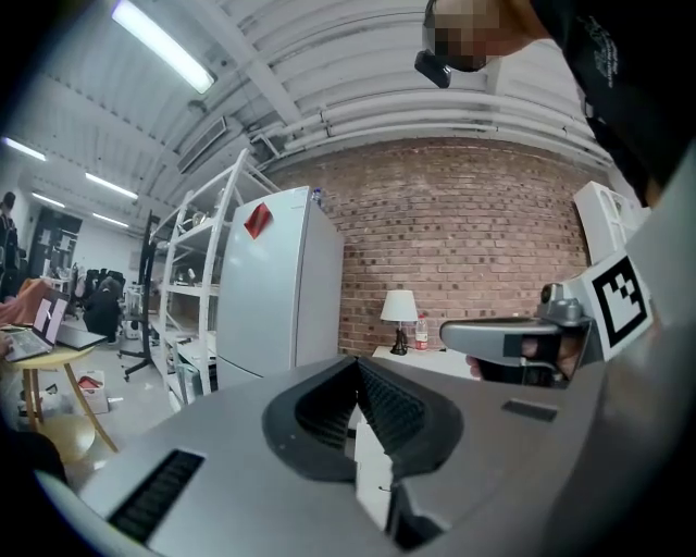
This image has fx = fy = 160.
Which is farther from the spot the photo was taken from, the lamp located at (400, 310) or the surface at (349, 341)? the surface at (349, 341)
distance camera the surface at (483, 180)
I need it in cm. ~98.1cm
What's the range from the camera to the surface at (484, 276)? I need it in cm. ~90.6cm
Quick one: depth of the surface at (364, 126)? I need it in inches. ~44.4in
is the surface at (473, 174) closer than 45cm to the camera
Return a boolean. false
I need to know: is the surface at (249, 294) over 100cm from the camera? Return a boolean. false
